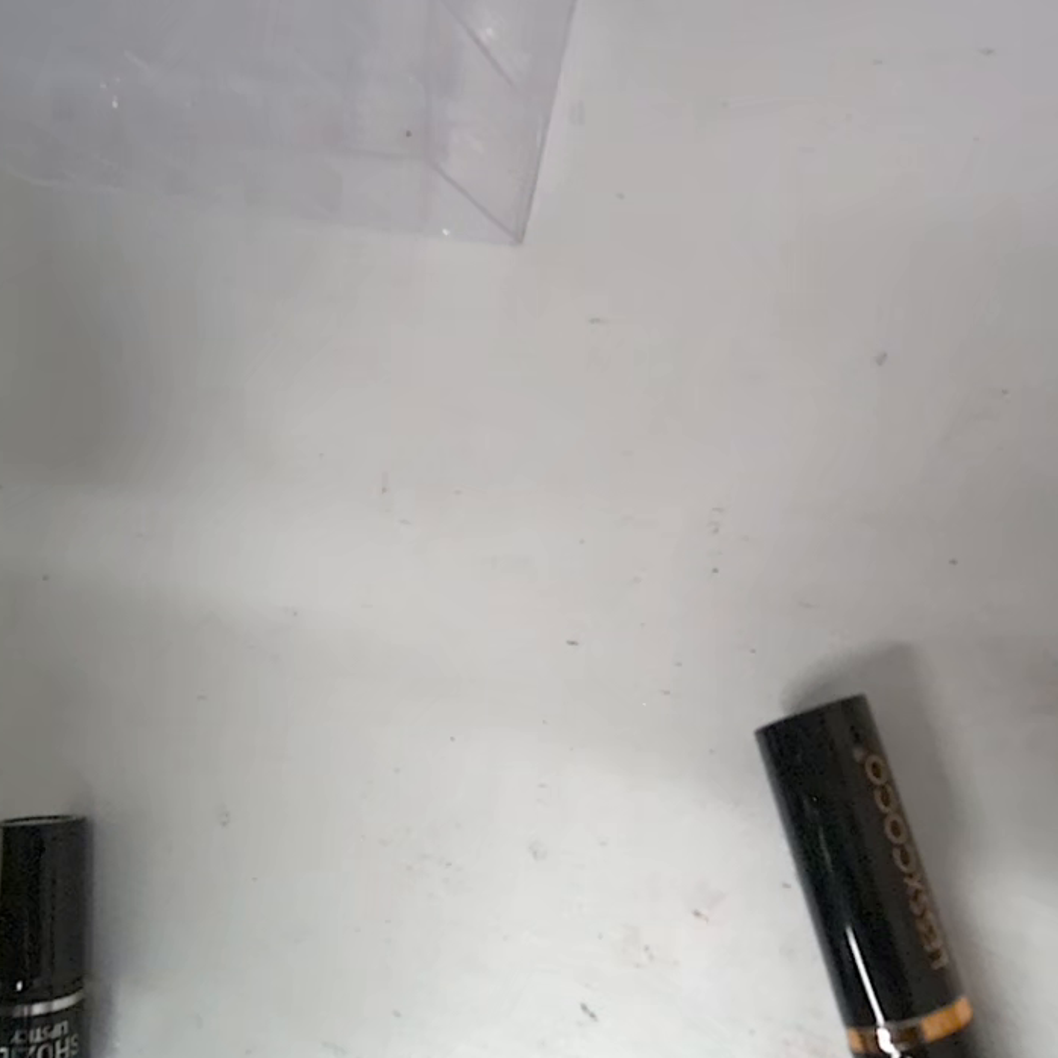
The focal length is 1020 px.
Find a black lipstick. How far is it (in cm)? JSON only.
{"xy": [882, 935], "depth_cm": 15.9}
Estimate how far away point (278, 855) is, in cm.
22.4
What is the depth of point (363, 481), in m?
0.22
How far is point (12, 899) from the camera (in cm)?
23.0
